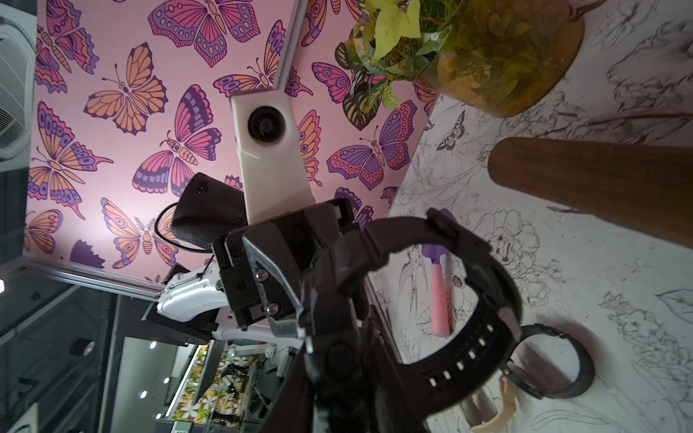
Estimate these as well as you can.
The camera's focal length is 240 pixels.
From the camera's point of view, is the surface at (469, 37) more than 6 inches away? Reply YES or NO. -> YES
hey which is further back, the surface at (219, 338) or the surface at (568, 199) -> the surface at (219, 338)
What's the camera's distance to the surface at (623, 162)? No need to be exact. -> about 6 inches
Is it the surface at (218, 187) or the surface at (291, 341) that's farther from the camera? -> the surface at (291, 341)
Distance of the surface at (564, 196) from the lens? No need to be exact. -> about 8 inches
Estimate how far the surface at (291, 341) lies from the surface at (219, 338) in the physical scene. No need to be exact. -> about 6 inches
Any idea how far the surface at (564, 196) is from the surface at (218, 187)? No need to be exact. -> about 12 inches
